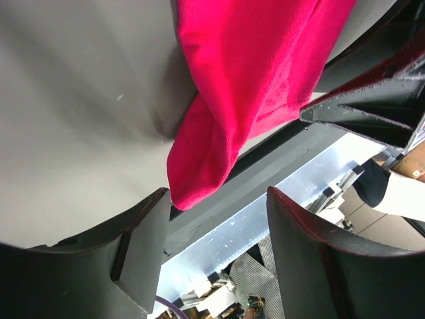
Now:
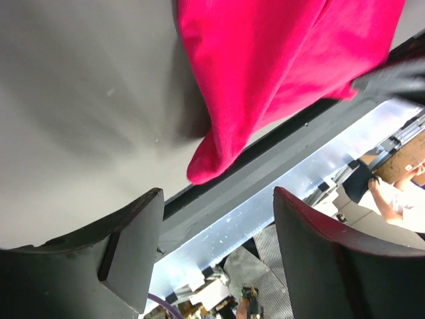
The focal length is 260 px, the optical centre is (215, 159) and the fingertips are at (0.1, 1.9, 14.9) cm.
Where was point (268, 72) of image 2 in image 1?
[258, 84]
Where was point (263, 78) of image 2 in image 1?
[253, 89]
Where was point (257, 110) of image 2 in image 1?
[249, 120]
